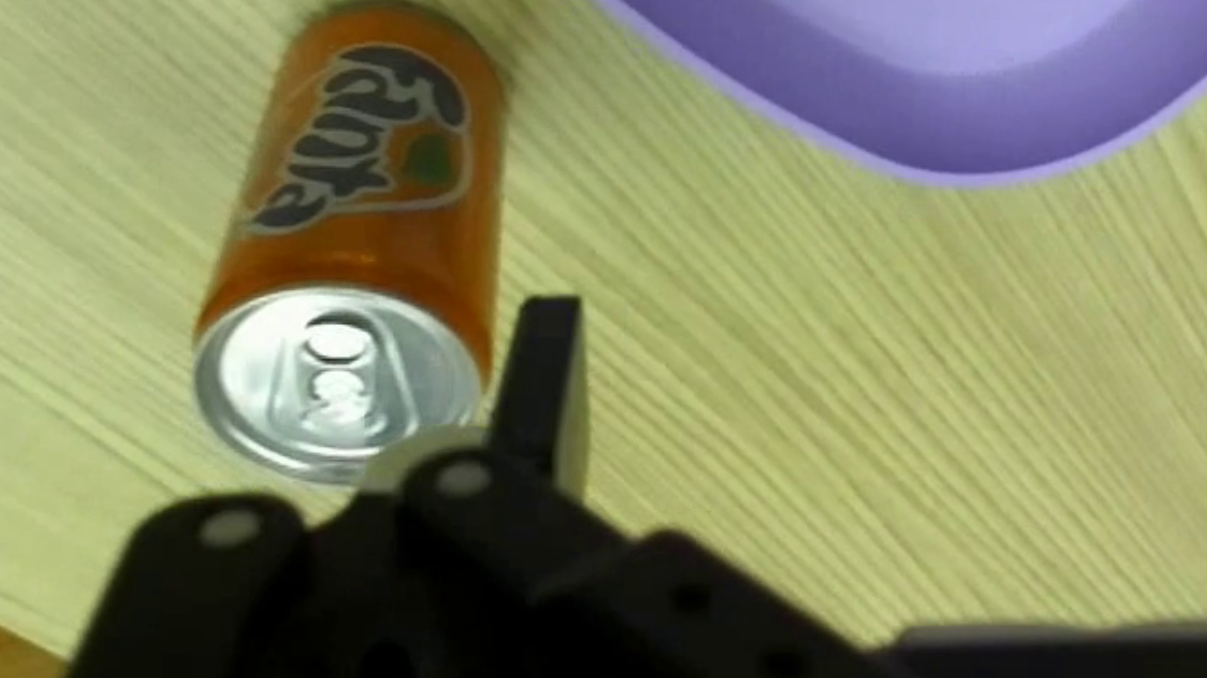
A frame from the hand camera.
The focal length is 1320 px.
Input: I'd like to know the width of the Fanta can seen at (341, 336). Report lengths in centimeters.
Output: about 5 cm
Input: Looking at this photo, what's the depth of the Fanta can seen at (341, 336), in centimeters?
Output: about 24 cm
